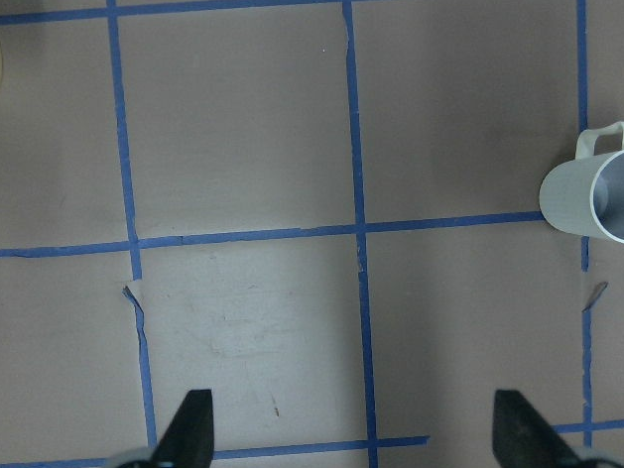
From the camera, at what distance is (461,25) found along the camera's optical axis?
18.50 inches

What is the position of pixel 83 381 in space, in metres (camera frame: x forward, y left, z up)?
(0.499, 0.247, -0.160)

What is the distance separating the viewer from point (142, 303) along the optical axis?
19.37 inches

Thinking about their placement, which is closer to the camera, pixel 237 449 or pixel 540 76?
pixel 540 76

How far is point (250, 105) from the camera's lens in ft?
1.561

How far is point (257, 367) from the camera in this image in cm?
49.9

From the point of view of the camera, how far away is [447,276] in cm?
49.1

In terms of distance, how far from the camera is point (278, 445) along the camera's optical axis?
506 mm

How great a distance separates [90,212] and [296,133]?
0.231m

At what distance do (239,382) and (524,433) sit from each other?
0.414 m

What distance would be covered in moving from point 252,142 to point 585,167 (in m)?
0.319

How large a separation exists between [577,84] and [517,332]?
27.0 centimetres

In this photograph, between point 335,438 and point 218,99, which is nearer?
point 218,99

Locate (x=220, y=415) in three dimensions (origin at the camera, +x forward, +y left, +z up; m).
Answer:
(0.503, 0.100, -0.199)

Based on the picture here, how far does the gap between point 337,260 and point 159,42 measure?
29.1cm

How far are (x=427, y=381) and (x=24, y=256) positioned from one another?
1.482 feet

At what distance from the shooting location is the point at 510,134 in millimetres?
479

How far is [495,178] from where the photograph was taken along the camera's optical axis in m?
0.483

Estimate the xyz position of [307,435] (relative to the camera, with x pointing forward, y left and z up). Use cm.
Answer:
(50.5, 0.5, -22.2)

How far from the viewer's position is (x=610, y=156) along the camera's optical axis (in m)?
0.389
